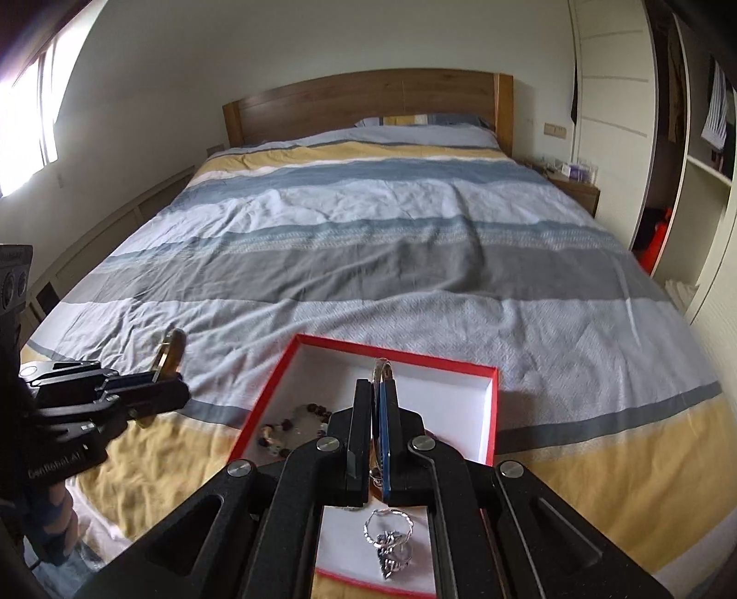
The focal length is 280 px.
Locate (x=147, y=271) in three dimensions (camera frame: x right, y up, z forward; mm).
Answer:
(-571, 109, 539)

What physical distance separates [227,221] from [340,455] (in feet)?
2.622

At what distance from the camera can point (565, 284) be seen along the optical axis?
1.178ft

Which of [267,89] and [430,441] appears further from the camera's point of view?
[267,89]

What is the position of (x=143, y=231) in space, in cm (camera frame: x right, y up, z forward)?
(-91.5, 32.6, 81.3)

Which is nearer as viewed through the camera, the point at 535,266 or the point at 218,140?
the point at 535,266

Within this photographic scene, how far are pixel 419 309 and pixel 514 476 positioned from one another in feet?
0.936

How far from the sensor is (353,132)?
124.9 centimetres

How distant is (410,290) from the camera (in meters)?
0.378

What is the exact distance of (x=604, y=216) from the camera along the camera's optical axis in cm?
114.8

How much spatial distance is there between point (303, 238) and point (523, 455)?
515 millimetres

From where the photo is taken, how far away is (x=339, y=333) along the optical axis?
339 mm

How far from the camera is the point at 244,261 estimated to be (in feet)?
1.641

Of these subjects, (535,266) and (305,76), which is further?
(305,76)

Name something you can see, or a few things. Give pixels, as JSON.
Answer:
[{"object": "hoop", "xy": [383, 369]}, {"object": "dark beaded bracelet", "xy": [286, 427]}]

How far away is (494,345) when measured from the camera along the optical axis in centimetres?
29.0

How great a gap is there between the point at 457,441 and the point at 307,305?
10.22 inches

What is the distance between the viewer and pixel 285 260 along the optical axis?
1.595ft
